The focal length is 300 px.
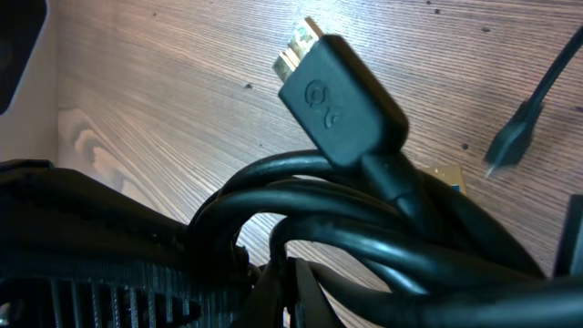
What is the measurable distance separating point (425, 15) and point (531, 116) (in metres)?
0.099

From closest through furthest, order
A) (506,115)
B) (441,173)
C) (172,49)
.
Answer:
(506,115), (441,173), (172,49)

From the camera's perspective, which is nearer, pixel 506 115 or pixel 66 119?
pixel 506 115

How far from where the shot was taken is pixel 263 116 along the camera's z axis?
0.316 metres

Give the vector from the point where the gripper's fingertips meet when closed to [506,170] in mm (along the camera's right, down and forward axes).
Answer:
(147, -30, 102)

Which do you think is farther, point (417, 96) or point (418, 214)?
point (417, 96)

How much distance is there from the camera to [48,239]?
7.3 centimetres

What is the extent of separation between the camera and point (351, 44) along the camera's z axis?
250mm

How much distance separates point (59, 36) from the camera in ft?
2.060

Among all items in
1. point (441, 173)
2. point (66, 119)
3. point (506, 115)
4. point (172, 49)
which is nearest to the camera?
point (506, 115)

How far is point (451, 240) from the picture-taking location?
0.215 feet

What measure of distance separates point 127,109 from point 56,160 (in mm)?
416

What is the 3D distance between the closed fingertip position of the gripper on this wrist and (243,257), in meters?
0.022

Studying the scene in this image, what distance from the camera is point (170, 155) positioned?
42.9 cm

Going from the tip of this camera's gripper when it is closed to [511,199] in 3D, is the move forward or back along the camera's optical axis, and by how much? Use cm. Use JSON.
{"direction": "forward", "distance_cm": 10.2}

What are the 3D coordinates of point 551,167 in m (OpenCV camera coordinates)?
(0.165, 0.002, 0.183)

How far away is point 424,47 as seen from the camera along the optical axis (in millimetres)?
217

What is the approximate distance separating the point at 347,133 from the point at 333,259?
24.1cm

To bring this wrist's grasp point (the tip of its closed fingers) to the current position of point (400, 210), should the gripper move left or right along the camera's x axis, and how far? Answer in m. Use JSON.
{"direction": "right", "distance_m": 0.025}

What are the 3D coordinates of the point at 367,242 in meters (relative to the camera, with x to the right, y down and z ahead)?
(0.018, 0.018, 0.068)

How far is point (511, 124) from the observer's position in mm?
190

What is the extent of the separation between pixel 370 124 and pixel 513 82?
18.4 centimetres

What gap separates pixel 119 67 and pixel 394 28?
1.478 ft

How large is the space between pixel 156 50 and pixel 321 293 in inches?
17.56

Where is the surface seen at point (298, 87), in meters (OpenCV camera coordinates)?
(0.002, -0.018, 0.072)

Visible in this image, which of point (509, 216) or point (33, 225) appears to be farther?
point (509, 216)

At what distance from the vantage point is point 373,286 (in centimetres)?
26.3
